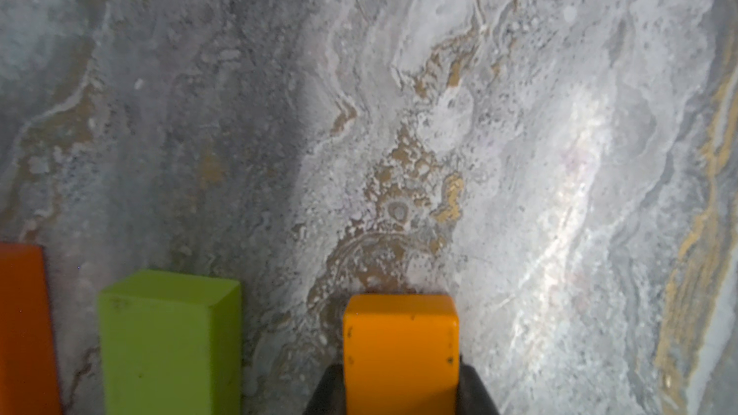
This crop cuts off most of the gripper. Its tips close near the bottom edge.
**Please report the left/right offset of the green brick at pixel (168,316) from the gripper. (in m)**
left by 0.057 m

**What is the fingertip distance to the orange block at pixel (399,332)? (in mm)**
26 mm

